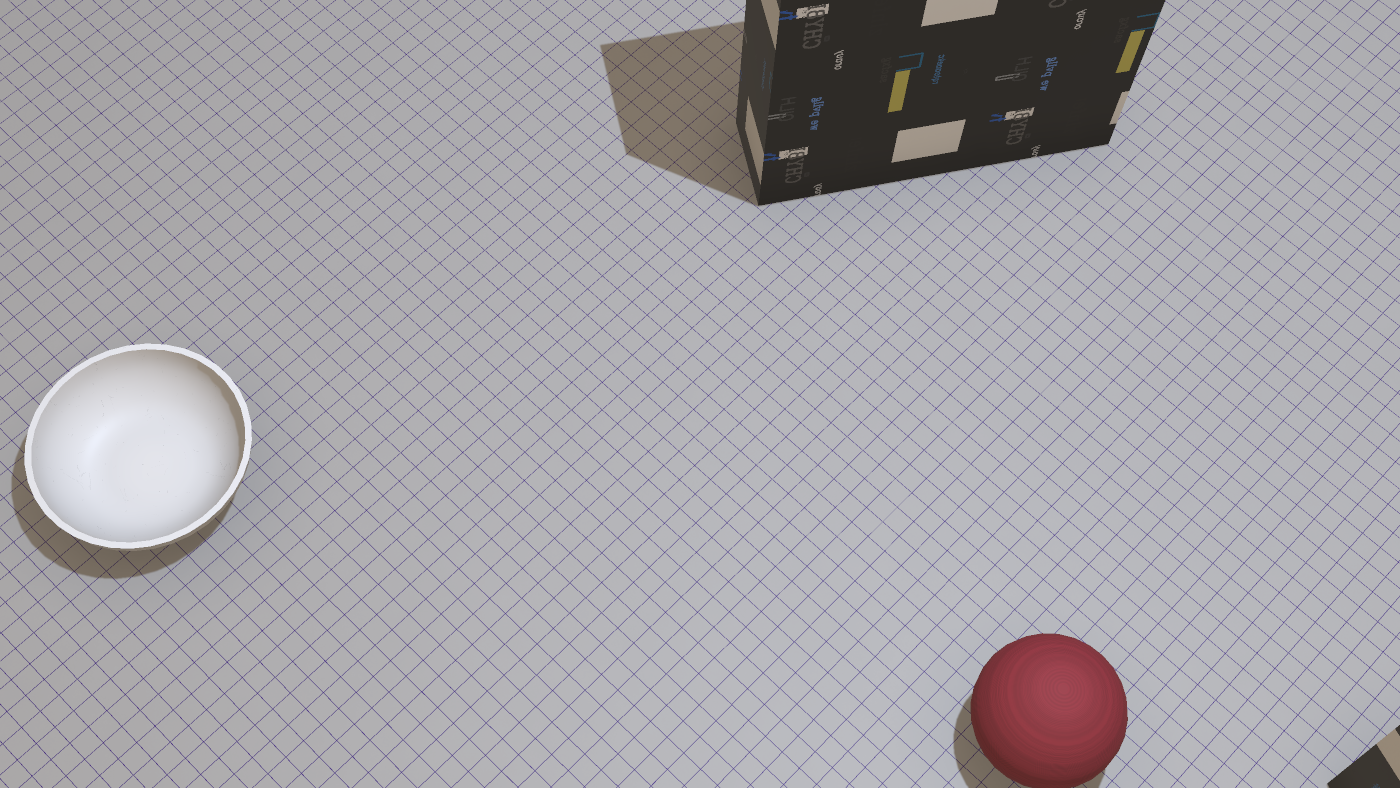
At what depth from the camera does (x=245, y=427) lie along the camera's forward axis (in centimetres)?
92.6

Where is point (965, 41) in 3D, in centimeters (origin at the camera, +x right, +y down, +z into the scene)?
(12.3, -16.3, 92.5)

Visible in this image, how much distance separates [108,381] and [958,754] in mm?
434

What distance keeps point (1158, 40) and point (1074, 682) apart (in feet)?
1.294

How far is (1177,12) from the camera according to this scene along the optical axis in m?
1.081

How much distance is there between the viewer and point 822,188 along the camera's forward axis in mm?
1019

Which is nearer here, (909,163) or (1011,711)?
(1011,711)

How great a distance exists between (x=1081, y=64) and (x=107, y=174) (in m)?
0.490

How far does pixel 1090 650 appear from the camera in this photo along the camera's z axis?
2.843 feet

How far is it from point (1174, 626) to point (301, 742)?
40.3cm

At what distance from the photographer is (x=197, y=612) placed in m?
0.919

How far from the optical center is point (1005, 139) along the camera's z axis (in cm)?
101.5

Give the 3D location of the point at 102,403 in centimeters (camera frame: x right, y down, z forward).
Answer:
(-28.4, 0.5, 95.1)

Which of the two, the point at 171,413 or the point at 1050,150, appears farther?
the point at 1050,150

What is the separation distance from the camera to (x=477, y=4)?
107.0 centimetres

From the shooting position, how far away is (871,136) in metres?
0.983

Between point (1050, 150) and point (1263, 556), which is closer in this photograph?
point (1263, 556)
